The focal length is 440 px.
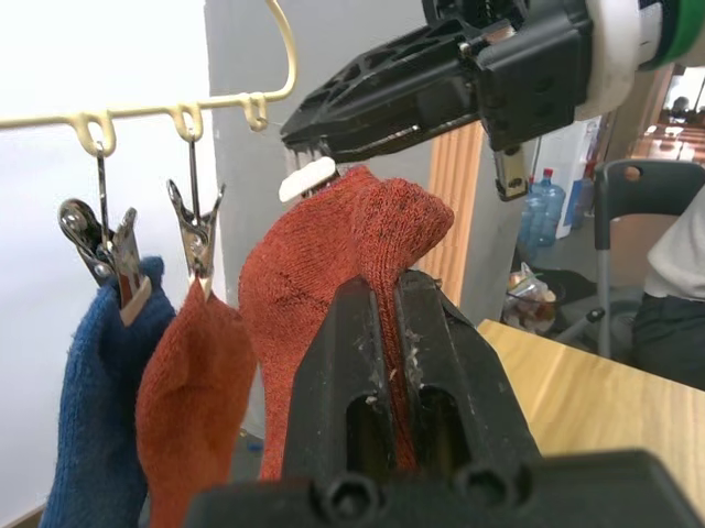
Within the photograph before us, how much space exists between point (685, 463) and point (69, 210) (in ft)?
1.495

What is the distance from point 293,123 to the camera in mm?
158

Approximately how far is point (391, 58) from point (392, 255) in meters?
0.085

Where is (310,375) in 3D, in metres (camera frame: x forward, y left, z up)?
(0.069, 0.008, -0.018)

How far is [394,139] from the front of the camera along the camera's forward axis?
0.156m

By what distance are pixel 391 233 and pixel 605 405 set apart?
0.417 metres

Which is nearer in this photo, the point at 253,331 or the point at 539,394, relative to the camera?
the point at 253,331

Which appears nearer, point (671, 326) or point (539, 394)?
point (539, 394)

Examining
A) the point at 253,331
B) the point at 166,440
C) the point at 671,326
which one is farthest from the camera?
the point at 671,326

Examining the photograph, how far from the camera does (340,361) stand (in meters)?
0.069

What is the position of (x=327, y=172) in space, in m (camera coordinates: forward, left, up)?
(0.146, 0.010, 0.030)

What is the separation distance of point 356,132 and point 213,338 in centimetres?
10.8

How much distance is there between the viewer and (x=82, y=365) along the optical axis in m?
0.154

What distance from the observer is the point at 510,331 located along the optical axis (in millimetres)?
529

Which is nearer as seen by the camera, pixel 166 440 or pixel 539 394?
pixel 166 440

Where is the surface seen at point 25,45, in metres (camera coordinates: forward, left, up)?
(0.661, 0.516, 0.333)

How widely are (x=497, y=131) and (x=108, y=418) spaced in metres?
0.180

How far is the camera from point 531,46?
0.415 ft

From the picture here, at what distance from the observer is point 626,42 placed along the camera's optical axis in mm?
126

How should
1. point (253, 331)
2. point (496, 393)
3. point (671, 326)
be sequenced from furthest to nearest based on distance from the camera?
point (671, 326), point (253, 331), point (496, 393)

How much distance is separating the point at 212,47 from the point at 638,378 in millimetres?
951

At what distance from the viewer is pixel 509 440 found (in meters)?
0.057

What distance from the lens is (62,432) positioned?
153 millimetres
